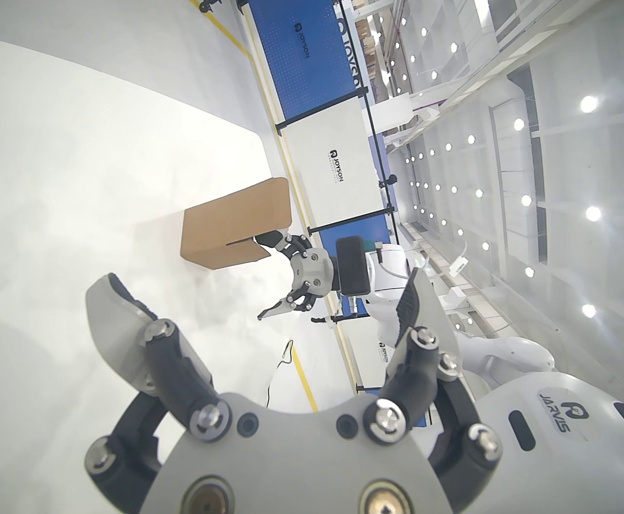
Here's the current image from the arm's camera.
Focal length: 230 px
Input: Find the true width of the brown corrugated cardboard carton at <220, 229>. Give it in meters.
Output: around 0.103 meters
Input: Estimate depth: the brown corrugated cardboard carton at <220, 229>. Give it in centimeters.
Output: around 32.6 centimeters
